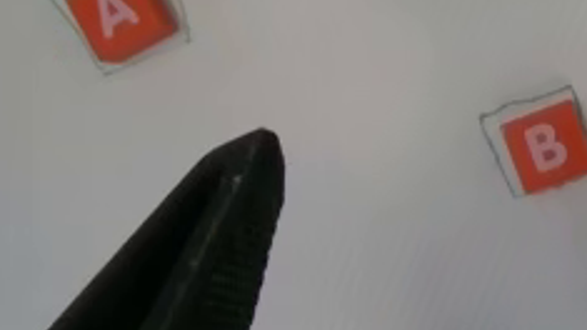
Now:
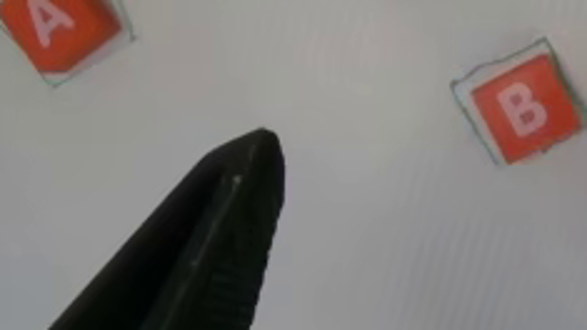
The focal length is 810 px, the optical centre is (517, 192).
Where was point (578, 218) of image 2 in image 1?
[582, 252]
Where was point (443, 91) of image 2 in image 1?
[471, 122]
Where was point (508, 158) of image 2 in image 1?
[526, 190]
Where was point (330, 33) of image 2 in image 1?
[375, 58]
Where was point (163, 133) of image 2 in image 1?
[205, 131]
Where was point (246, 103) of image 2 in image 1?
[284, 109]
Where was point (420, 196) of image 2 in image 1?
[440, 216]
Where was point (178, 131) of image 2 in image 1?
[219, 130]
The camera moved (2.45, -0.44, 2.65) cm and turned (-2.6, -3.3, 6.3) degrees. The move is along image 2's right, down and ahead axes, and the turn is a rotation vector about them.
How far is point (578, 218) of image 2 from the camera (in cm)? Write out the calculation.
In image 1: (582, 252)
Lens distortion: small
Corrected for the turn = (582, 252) rotated by (2.6, 3.3, -6.3) degrees = (633, 205)
Parallax in x = 633 - 578 = 55 px
Pixels from centre = 633 - 517 = 116 px
Depth = (focal length * move right - pixels from centre * move ahead) / parallax = (810 * 2.45 - 116 * 2.65) / 55 = (1984.5 - 307.4) / 55 = 1677.1 / 55 = 30.5 cm
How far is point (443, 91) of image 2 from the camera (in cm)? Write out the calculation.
In image 1: (471, 122)
Lens distortion: small
Corrected for the turn = (471, 122) rotated by (2.6, 3.3, -6.3) degrees = (508, 88)
Parallax in x = 508 - 443 = 65 px
Pixels from centre = 508 - 517 = -9 px
Depth = (focal length * move right - pixels from centre * move ahead) / parallax = (810 * 2.45 - (-9) * 2.65) / 65 = (1984.5 - (-23.85)) / 65 = 2008.35 / 65 = 30.9 cm
